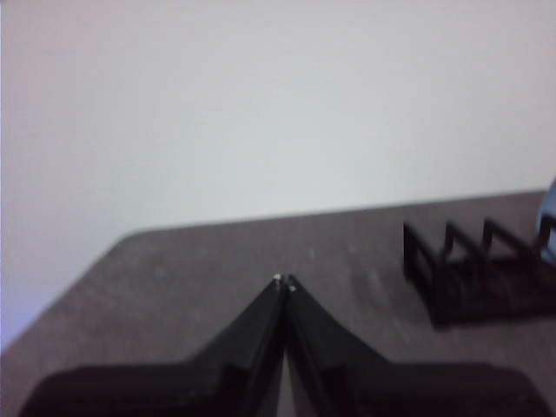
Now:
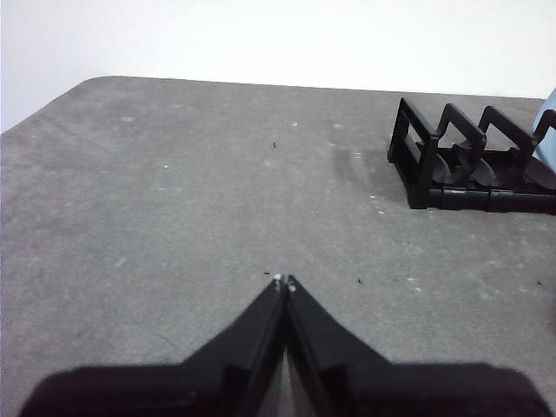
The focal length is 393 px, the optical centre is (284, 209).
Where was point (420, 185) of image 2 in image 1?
[437, 304]
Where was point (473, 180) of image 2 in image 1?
[490, 291]
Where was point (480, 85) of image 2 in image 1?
[480, 187]
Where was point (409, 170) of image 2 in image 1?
[425, 289]
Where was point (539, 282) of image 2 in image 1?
out of view
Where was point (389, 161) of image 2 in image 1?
[406, 280]
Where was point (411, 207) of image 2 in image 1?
[434, 325]
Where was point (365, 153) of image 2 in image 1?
[382, 275]
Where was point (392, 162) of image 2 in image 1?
[409, 281]
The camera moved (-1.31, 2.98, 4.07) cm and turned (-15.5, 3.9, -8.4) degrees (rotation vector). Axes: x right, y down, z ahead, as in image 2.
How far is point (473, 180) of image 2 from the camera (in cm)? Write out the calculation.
Match in image 1: (490, 291)
Lens distortion: small
Without the rotation = (490, 291) rotated by (15.5, -3.9, 8.4) degrees = (446, 208)
Shift in y = 208 - 180 = 28 px
Pixels from centre = 208 - 209 = -1 px
Depth = (focal length * move down - pixels from centre * move ahead) / shift = (393 * 2.98 - (-1) * 4.07) / 28 = (1171.14 - (-4.07)) / 28 = 1175.21 / 28 = 42.0 cm
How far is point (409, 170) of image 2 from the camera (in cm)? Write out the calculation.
Match in image 1: (425, 289)
Lens distortion: small
Without the rotation = (425, 289) rotated by (15.5, -3.9, 8.4) degrees = (388, 198)
Shift in y = 198 - 170 = 28 px
Pixels from centre = 198 - 209 = -11 px
Depth = (focal length * move down - pixels from centre * move ahead) / shift = (393 * 2.98 - (-11) * 4.07) / 28 = (1171.14 - (-44.77)) / 28 = 1215.91 / 28 = 43.4 cm
